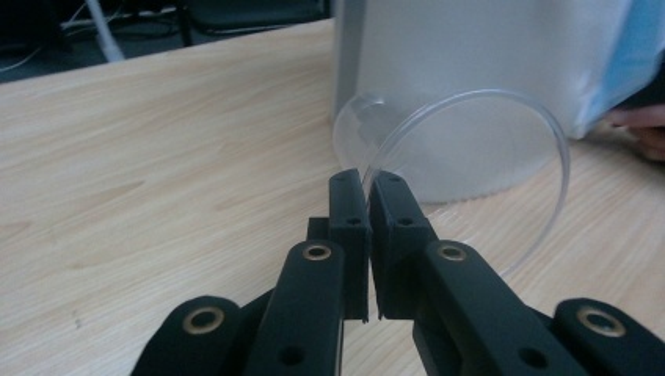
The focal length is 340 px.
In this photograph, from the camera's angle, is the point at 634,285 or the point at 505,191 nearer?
the point at 634,285

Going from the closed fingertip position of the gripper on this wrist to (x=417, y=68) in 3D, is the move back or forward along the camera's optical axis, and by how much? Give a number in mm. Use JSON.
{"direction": "forward", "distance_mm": 84}

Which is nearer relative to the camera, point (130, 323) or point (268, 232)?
point (130, 323)

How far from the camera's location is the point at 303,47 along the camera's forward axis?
1.423 ft

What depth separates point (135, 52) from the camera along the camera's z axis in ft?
5.127

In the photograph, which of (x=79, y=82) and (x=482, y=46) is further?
(x=79, y=82)

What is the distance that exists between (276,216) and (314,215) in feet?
0.090

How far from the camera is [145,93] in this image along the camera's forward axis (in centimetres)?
33.8

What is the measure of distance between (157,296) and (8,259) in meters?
0.098

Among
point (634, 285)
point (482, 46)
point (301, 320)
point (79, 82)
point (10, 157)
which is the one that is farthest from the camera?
point (79, 82)

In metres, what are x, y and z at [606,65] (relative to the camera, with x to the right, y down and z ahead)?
(0.131, -0.059, 0.162)

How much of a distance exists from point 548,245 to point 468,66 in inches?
5.98

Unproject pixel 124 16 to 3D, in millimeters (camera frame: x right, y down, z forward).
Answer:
(-1101, -912, 1787)

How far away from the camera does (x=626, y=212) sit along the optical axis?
280 mm

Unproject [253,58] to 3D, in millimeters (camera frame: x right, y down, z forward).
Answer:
(-94, -155, 404)

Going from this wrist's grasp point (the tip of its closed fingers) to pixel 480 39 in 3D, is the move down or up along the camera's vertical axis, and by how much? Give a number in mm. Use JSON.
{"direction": "up", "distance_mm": 80}

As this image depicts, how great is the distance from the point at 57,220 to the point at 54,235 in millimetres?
14

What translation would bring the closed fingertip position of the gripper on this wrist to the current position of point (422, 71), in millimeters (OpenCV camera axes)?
(42, -70, 85)

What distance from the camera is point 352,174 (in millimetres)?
116

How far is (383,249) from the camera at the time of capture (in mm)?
83

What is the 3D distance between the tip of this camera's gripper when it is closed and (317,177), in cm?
16.9

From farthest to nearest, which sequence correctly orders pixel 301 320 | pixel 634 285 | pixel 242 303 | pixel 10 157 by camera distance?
pixel 10 157 → pixel 634 285 → pixel 242 303 → pixel 301 320

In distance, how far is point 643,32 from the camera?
0.468ft

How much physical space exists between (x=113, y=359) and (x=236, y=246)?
0.088 meters

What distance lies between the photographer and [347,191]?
98 mm

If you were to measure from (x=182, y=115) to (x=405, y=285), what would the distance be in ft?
0.986

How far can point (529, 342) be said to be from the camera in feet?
0.163
